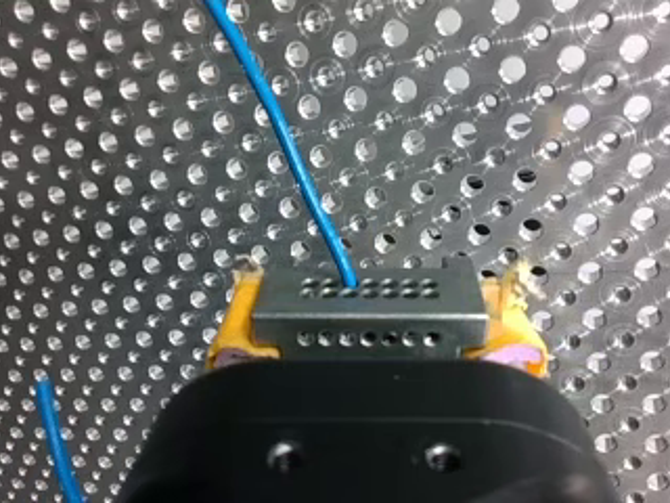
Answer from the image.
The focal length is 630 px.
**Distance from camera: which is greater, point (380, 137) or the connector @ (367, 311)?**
point (380, 137)

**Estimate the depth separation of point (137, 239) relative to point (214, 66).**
4.7 cm

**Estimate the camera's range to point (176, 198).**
29.2 cm

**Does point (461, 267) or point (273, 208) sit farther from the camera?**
point (273, 208)

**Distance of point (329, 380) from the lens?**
8.4 cm

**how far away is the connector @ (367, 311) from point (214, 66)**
17.9 cm

